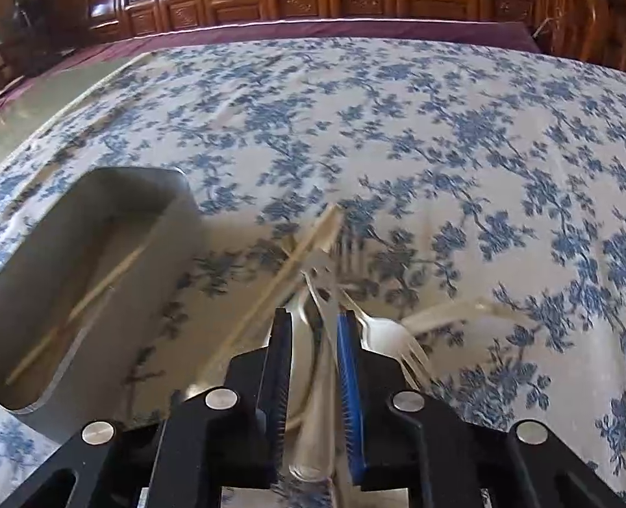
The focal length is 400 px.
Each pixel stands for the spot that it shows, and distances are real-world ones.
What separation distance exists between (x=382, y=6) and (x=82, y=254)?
46.83 inches

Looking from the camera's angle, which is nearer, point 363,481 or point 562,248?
point 363,481

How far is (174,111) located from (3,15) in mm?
1746

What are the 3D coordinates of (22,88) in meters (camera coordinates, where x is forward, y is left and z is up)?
(1.186, 1.170, 0.637)

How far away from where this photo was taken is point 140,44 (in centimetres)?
127.5

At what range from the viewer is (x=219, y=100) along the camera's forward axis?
1.621ft

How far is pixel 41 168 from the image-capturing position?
43.5cm

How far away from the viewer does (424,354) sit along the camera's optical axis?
0.665 ft

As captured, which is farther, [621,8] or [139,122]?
[621,8]

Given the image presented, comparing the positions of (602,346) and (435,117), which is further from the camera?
(435,117)

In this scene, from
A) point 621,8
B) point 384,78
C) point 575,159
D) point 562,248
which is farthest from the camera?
point 621,8

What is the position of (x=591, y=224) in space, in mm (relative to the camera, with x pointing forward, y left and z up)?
(270, -229, 20)

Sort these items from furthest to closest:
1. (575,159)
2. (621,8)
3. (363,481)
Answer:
(621,8) → (575,159) → (363,481)

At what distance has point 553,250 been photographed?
0.26 metres

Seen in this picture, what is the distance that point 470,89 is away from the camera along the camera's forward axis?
447 mm

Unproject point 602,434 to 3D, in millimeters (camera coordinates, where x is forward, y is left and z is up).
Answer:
(165, -162, -105)

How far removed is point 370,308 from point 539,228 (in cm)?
15.2

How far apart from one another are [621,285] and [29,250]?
17.72 inches

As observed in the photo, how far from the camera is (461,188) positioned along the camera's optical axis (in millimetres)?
318

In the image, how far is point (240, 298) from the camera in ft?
0.88

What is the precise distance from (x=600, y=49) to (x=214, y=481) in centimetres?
84.1

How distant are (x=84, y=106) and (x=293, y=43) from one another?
384 millimetres

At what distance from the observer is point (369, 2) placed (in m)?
1.09
